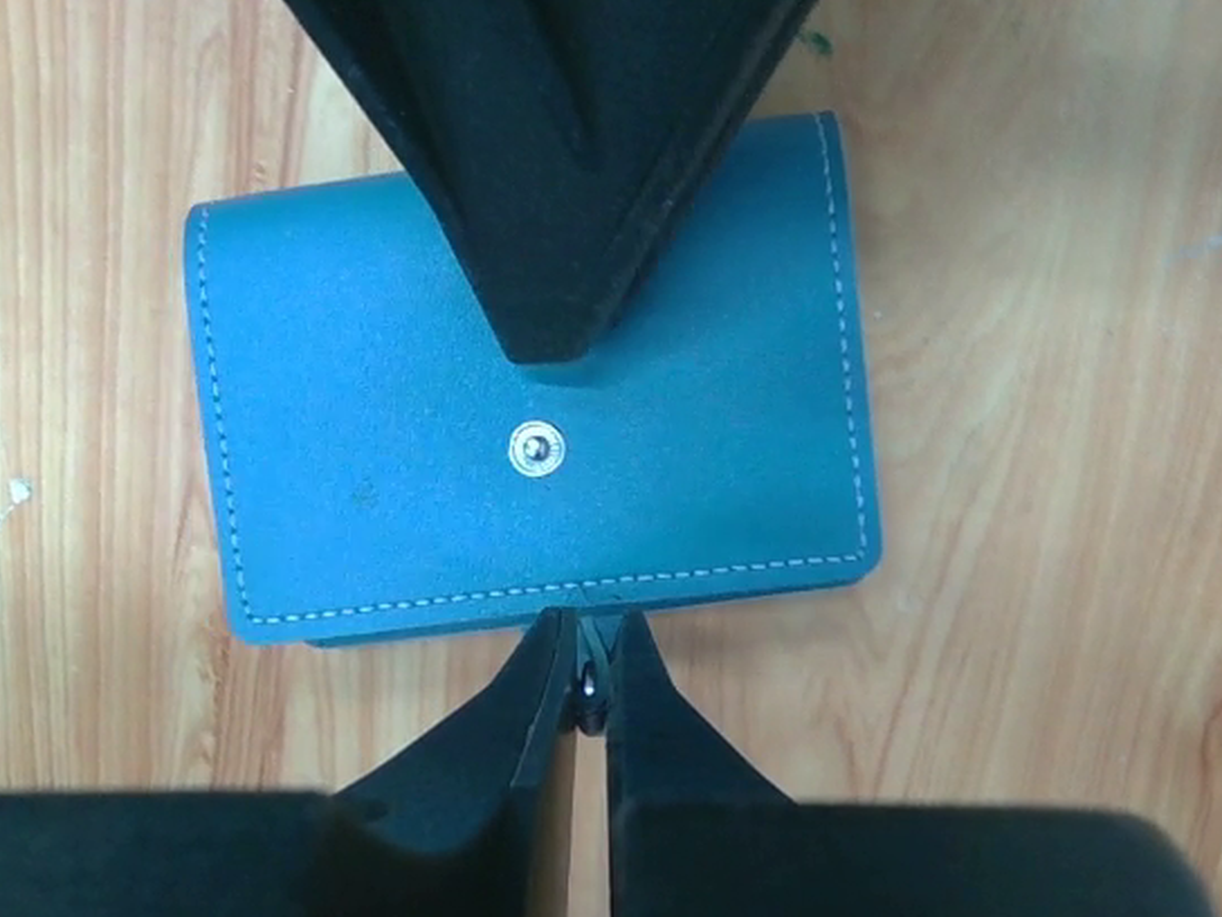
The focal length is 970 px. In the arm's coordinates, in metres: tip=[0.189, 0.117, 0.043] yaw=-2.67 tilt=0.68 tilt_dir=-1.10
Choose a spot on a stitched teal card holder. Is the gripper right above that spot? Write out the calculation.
Stitched teal card holder: pixel (452, 488)
Going straight down, the gripper lands at: (600, 579)
Error right in the picture ≈ -0.022 m
Error up in the picture ≈ 0.021 m
Picture right, in the arm's axes = (cos(yaw), sin(yaw)) = (cos(-2.67), sin(-2.67)) = (-0.891, -0.454)
Picture up, in the arm's axes = (-sin(yaw), cos(yaw)) = (0.454, -0.891)
Move = error right × picture right + error up × picture up = -0.022 × (-0.891, -0.454) + 0.021 × (0.454, -0.891) = (0.029, -0.009) m
Target = tip + move = (0.189, 0.117) + (0.029, -0.009) = (0.218, 0.108) m
Distance to move = √(0.029² + (-0.009)²) = 0.030 m
Lined up (within 0.02 m)? 0.030 ≥ 0.02, so no
